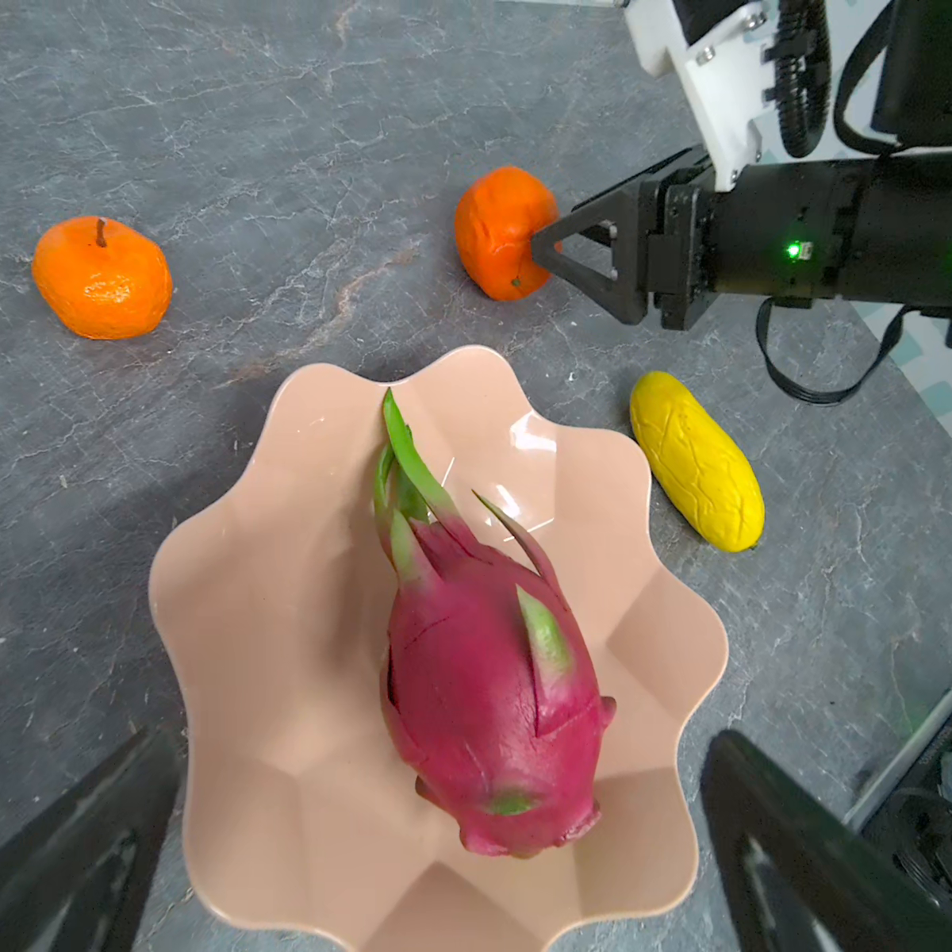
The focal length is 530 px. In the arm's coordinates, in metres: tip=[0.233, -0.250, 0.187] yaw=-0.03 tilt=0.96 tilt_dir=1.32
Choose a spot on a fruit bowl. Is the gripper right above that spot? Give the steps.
Fruit bowl: pixel (317, 847)
Where the gripper would land: (316, 757)
Gap right in the picture ≈ 0.001 m
Gap up in the picture ≈ -0.028 m
Picture right, in the arm's axes = (cos(yaw), sin(yaw)) = (cos(-0.03), sin(-0.03)) = (1.000, -0.030)
Picture up, in the arm's axes = (-sin(yaw), cos(yaw)) = (0.030, 1.000)
Move = gap right × picture right + gap up × picture up = 0.001 × (1.000, -0.030) + (-0.028) × (0.030, 1.000) = (0.000, -0.028) m
New position = tip + move = (0.233, -0.250) + (0.000, -0.028) = (0.233, -0.278) m
Distance to move = √(0.000² + (-0.028)²) = 0.028 m
Lined up (within 0.02 m)? 0.028 ≥ 0.02, so no
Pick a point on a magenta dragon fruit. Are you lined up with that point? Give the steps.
Magenta dragon fruit: pixel (497, 712)
Where the gripper would land: (316, 757)
Gap right in the picture ≈ 0.053 m
Gap up in the picture ≈ 0.015 m
Picture right, in the arm's axes = (cos(yaw), sin(yaw)) = (cos(-0.03), sin(-0.03)) = (1.000, -0.030)
Picture up, in the arm's axes = (-sin(yaw), cos(yaw)) = (0.030, 1.000)
Move = gap right × picture right + gap up × picture up = 0.053 × (1.000, -0.030) + 0.015 × (0.030, 1.000) = (0.053, 0.013) m
New position = tip + move = (0.233, -0.250) + (0.053, 0.013) = (0.286, -0.237) m
Distance to move = √(0.053² + 0.013²) = 0.055 m
Lined up (within 0.02 m)? 0.055 ≥ 0.02, so no
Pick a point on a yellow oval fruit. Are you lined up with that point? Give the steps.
Yellow oval fruit: pixel (704, 470)
Where the gripper would land: (316, 757)
Gap right in the picture ≈ 0.227 m
Gap up in the picture ≈ 0.150 m
Picture right, in the arm's axes = (cos(yaw), sin(yaw)) = (cos(-0.03), sin(-0.03)) = (1.000, -0.030)
Picture up, in the arm's axes = (-sin(yaw), cos(yaw)) = (0.030, 1.000)
Move = gap right × picture right + gap up × picture up = 0.227 × (1.000, -0.030) + 0.150 × (0.030, 1.000) = (0.232, 0.143) m
New position = tip + move = (0.233, -0.250) + (0.232, 0.143) = (0.465, -0.107) m
Distance to move = √(0.232² + 0.143²) = 0.273 m
Lined up (within 0.02 m)? 0.273 ≥ 0.02, so no
